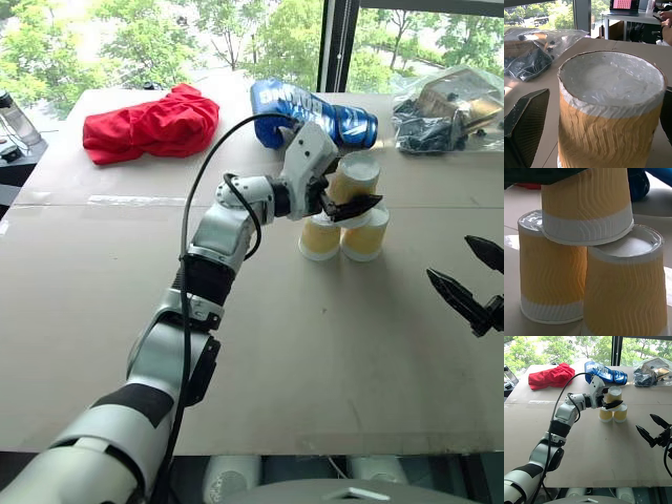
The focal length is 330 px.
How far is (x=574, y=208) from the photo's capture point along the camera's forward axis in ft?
0.71

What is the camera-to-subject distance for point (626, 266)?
218mm

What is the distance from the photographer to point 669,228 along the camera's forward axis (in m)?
0.42

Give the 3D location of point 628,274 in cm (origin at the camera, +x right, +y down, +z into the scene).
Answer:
(2.6, 1.5, 21.9)

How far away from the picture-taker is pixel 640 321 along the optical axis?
0.745 ft

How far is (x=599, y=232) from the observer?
0.22 meters

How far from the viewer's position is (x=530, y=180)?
0.698ft

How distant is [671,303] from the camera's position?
0.948 ft

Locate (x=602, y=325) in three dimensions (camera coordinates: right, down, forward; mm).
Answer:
(10, 52, 235)

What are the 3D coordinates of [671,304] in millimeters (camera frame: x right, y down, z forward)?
(72, 46, 287)

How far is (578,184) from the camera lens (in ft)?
0.69

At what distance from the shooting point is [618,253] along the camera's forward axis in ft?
0.72

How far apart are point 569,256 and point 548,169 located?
0.08 meters
